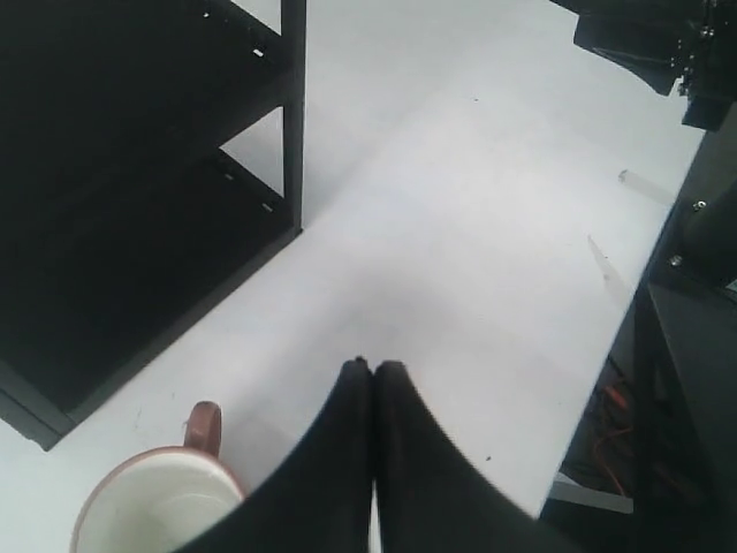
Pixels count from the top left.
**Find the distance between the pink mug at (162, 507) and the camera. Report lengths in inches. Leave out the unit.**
12.5

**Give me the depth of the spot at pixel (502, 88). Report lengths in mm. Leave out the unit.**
617

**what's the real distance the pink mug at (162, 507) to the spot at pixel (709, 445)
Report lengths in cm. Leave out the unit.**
39.4

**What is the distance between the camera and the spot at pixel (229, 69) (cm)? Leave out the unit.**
31.6

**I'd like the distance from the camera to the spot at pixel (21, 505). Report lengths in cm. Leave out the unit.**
34.2

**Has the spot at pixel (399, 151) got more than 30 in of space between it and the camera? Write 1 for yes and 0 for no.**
0

